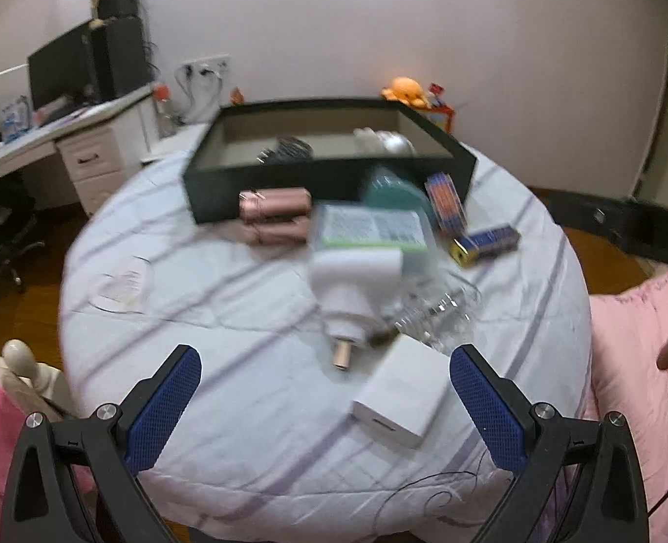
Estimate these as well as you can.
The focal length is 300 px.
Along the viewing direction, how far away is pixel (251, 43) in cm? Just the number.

106.7

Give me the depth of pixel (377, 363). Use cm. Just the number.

16.9

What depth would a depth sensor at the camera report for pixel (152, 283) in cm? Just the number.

20.4

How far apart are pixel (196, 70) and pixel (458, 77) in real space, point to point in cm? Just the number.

134.1

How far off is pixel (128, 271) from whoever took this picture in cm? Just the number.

21.1

